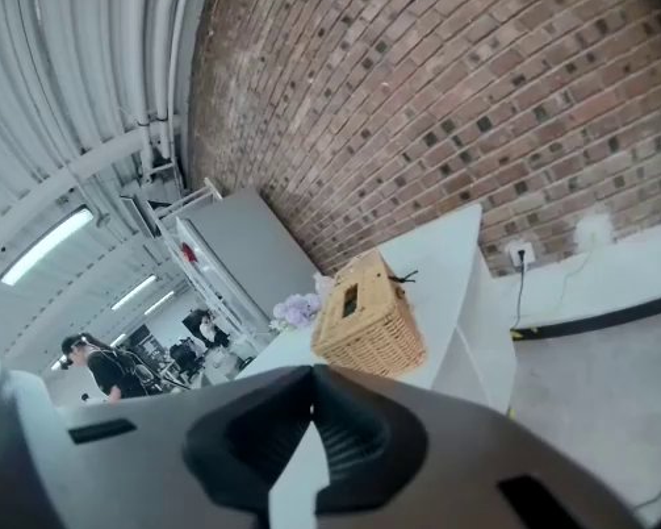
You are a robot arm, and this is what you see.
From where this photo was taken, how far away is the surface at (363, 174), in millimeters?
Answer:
Roughly 841 mm.
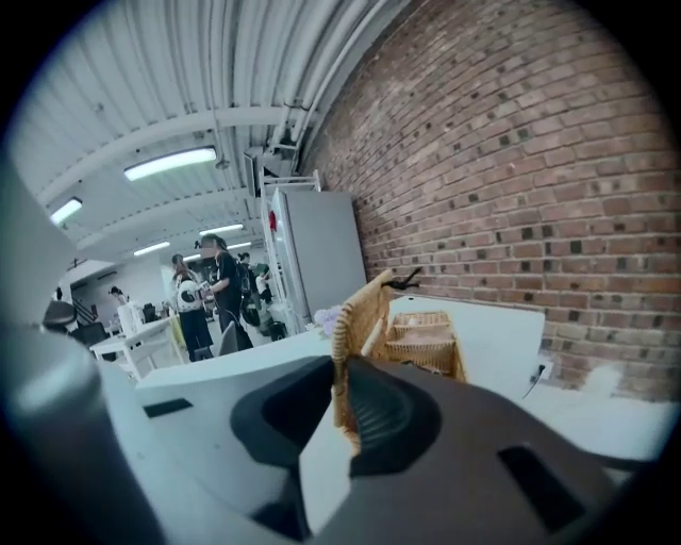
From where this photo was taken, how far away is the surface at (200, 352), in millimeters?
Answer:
Roughly 785 mm.
